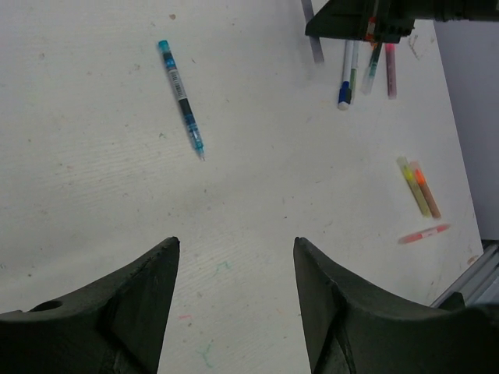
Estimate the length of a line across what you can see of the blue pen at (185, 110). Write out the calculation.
Actual size ≈ 12.3 cm
Edges: (161, 40), (203, 160)
Size in pixels = √((203 − 161)² + (160 − 40)²) = 127 px
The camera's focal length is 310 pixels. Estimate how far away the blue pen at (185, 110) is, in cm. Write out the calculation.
Depth = focal length × actual size ÷ size in pixels = 310 × 12.3 ÷ 127 = 30.0 cm
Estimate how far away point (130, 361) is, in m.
0.086
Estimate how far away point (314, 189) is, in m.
0.394
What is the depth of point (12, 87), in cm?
23.6
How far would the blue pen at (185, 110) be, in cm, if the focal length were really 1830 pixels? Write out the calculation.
Depth = focal length × actual size ÷ size in pixels = 1830 × 12.3 ÷ 127 = 177.2 cm
